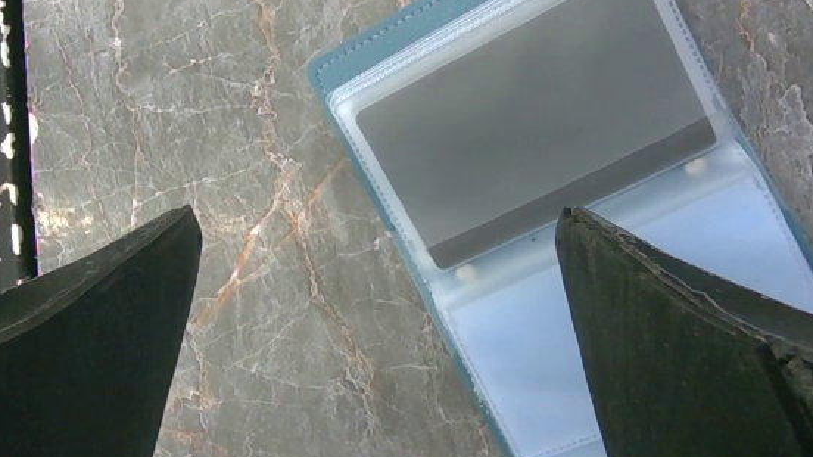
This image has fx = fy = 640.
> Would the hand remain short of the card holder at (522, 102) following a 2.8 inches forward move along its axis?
no
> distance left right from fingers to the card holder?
1.6 inches to the right
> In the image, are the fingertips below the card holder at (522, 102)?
yes
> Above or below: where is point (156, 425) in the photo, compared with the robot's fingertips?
below
